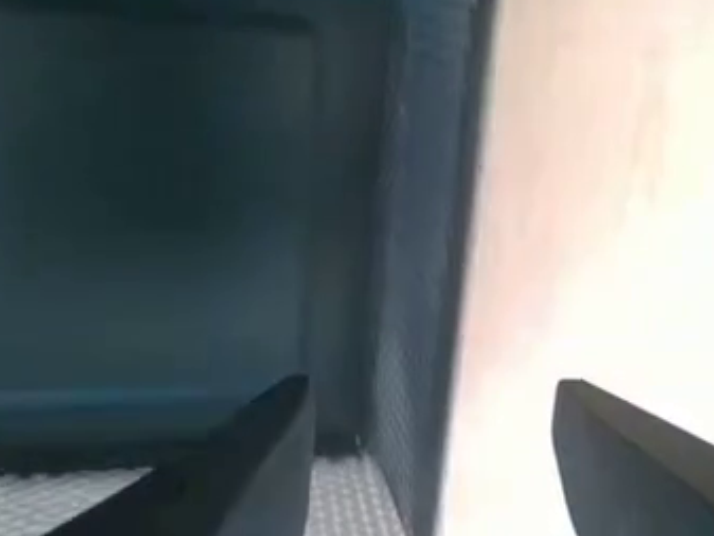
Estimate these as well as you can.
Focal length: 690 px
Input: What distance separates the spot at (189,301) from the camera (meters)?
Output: 0.146
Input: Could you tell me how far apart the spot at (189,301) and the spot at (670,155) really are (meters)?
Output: 0.119
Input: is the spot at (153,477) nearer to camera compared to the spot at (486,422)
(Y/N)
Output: Y
